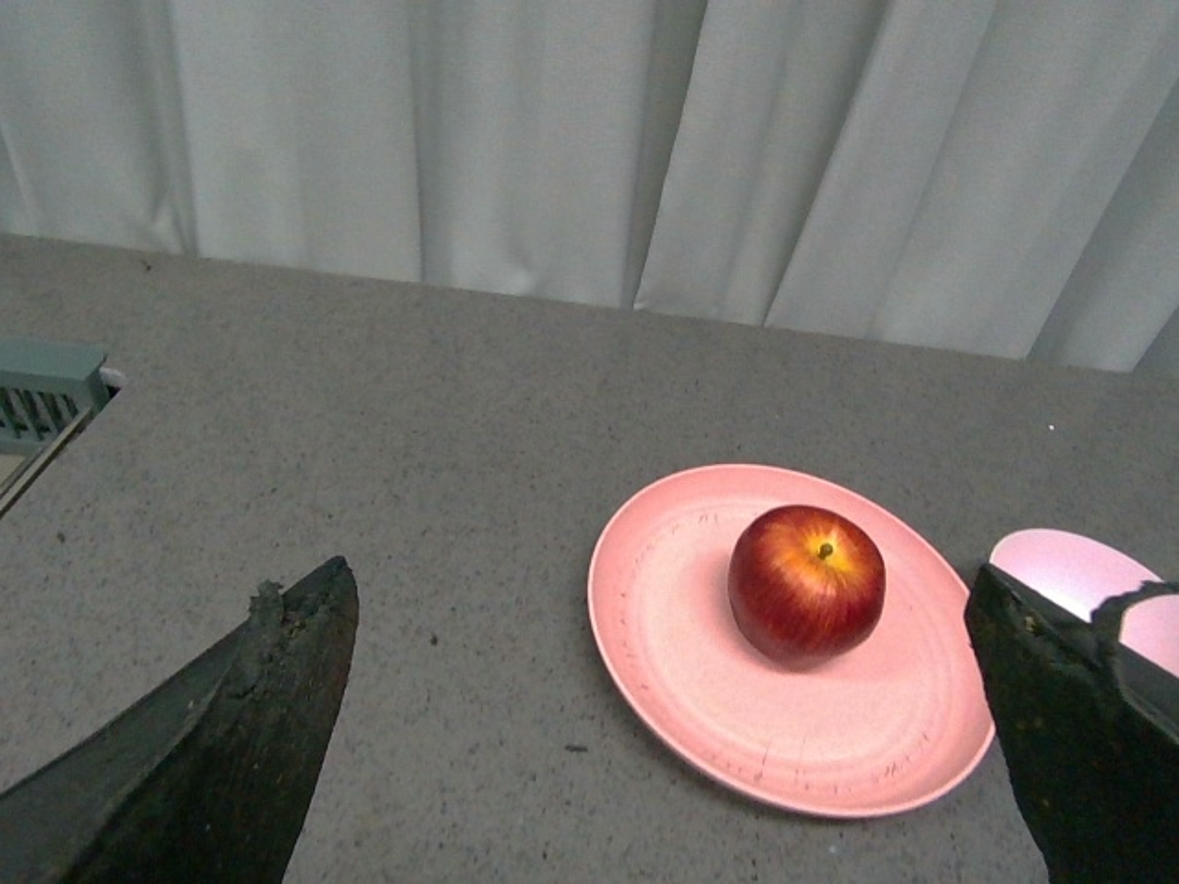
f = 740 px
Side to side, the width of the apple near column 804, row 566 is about 3 in.
